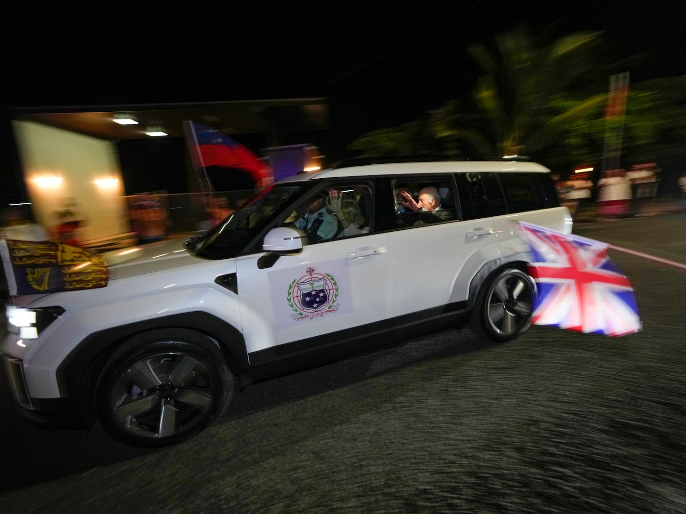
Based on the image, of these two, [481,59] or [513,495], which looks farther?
[481,59]

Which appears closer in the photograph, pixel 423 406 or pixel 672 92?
pixel 423 406

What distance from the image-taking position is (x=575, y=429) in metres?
2.68

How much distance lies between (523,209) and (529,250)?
0.42m

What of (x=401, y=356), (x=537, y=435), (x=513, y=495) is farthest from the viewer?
(x=401, y=356)

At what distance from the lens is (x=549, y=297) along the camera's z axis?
4510mm

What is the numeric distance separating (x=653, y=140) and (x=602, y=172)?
281cm

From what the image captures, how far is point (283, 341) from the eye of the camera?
3037 millimetres

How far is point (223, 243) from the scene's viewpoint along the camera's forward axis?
10.6ft

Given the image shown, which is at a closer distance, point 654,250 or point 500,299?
point 500,299

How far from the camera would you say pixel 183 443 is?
2.87 metres

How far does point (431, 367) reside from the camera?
372 centimetres

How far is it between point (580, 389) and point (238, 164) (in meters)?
7.87

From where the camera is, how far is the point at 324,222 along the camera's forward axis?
11.0 feet

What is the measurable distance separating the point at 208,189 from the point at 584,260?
25.2 feet

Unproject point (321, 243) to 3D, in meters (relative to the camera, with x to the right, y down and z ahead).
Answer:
(-0.16, -0.11, 3.12)

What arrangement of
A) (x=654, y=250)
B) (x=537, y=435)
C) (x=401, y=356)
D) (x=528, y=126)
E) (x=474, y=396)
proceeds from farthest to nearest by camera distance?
(x=528, y=126) > (x=654, y=250) > (x=401, y=356) > (x=474, y=396) > (x=537, y=435)

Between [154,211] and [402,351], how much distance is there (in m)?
9.57

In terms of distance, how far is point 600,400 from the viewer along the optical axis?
2994 millimetres

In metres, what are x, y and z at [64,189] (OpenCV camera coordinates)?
(-8.47, -2.07, 12.64)

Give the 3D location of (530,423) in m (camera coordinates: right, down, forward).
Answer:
(1.26, 1.12, 2.78)

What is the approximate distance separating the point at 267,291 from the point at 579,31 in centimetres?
1557

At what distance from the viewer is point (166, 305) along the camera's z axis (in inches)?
106
